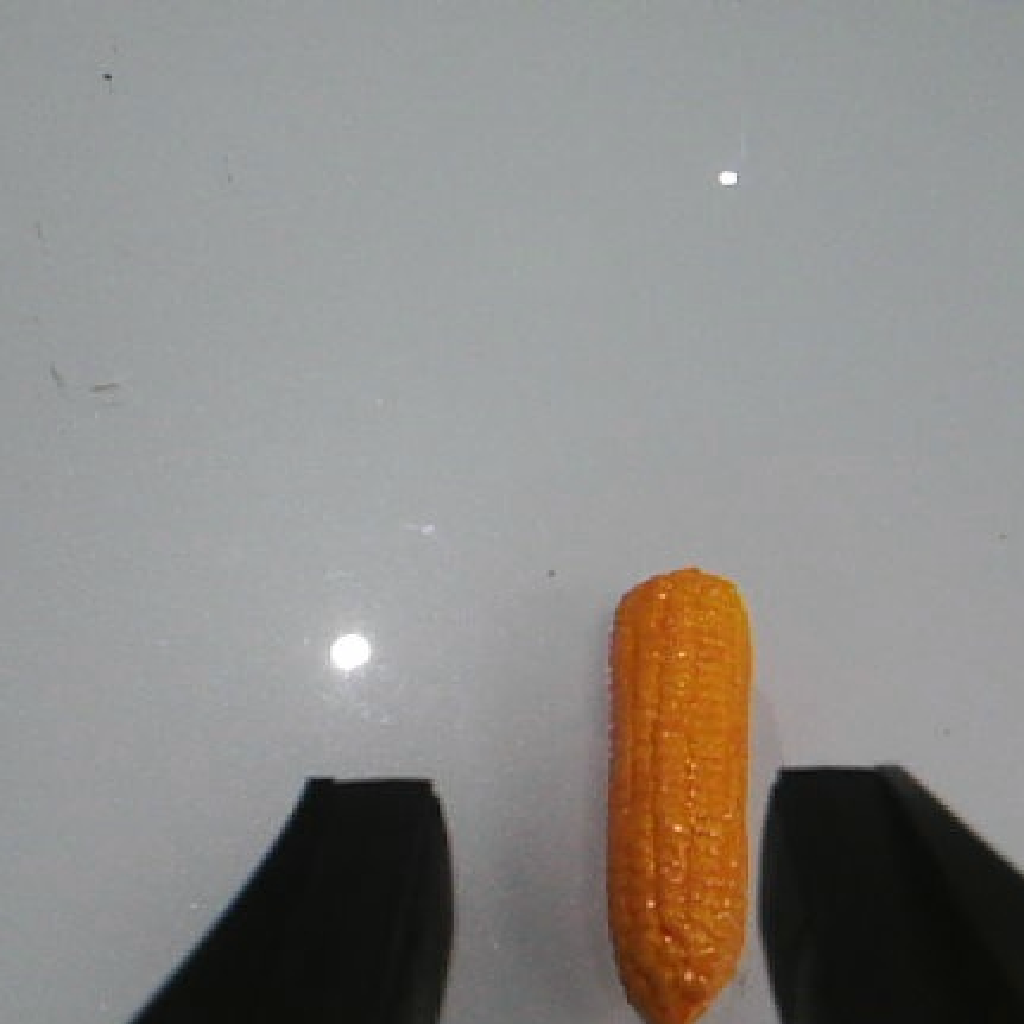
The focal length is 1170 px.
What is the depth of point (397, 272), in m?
0.50
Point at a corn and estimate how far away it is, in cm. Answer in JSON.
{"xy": [678, 797], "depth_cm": 31.9}
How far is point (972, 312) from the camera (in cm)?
48.4
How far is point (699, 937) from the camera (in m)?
0.29
